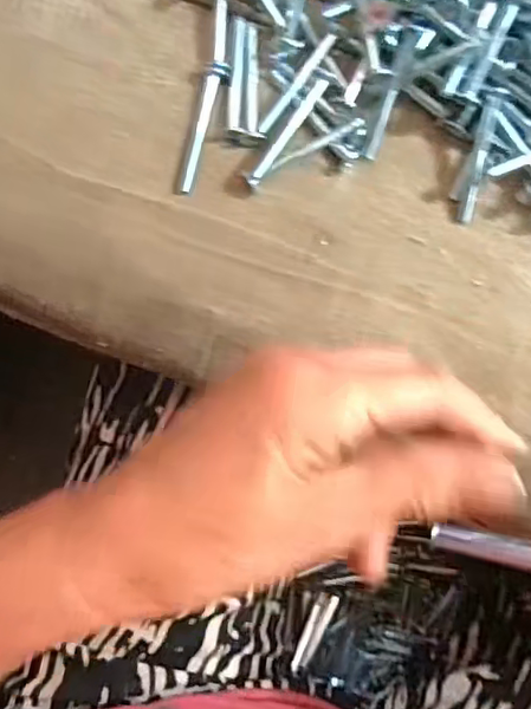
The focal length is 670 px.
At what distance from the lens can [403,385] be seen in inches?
8.19

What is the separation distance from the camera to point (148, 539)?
19.7 centimetres

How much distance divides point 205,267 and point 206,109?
2.81 inches

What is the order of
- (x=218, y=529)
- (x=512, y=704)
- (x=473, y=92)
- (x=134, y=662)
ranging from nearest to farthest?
(x=218, y=529) < (x=473, y=92) < (x=134, y=662) < (x=512, y=704)

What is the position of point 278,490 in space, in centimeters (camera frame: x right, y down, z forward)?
(0.4, 4.0, 20.0)

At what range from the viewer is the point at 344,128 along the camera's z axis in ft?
0.960

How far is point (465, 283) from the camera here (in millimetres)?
293

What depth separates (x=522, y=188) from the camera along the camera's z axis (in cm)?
29.1

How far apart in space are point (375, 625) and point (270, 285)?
296mm

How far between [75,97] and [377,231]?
15.1 centimetres

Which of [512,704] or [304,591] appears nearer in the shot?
[512,704]

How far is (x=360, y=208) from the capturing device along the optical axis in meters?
0.296

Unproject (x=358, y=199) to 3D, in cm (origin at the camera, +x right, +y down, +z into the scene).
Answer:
(4.1, -6.9, 29.6)

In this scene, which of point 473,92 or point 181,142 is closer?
point 473,92

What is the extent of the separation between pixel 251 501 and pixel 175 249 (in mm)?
140

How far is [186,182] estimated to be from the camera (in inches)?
11.87

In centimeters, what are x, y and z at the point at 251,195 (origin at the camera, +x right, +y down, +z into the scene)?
(-0.6, -7.1, 30.0)

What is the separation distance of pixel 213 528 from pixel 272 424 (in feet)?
0.114

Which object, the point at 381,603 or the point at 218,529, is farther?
the point at 381,603

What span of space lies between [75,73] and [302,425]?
208 mm

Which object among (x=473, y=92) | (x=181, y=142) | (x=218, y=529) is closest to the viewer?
(x=218, y=529)

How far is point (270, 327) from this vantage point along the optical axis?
11.58 inches

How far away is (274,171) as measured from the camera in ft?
0.966
